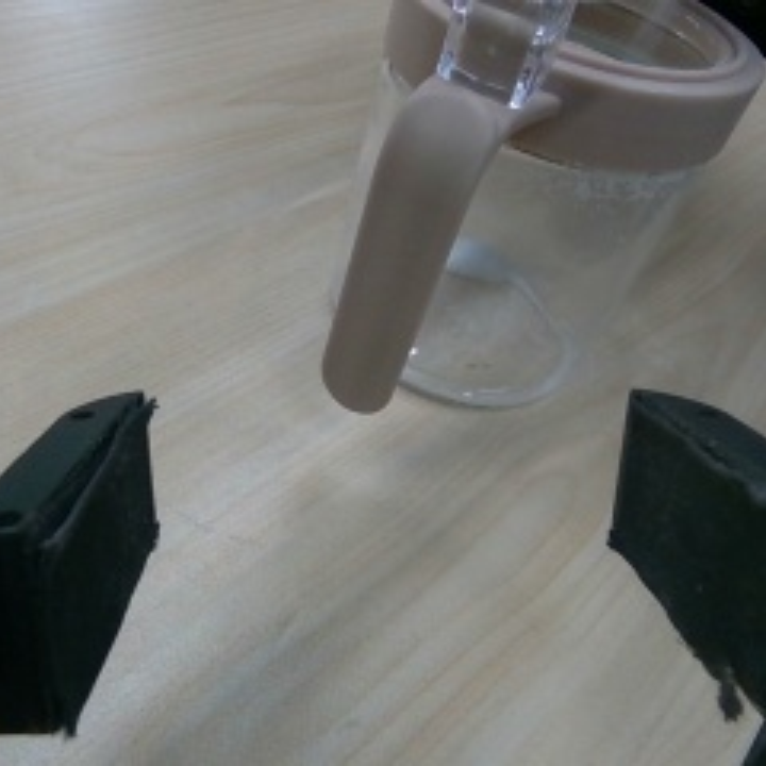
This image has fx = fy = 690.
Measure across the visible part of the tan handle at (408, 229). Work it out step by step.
Physical span ≈ 6.6 cm
Edges: (323, 379), (485, 96)
Span in the image = √((485 - 323)² + (379 - 96)²) = 326 px
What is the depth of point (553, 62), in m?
0.12
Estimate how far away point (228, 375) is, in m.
0.18
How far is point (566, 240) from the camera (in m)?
0.15
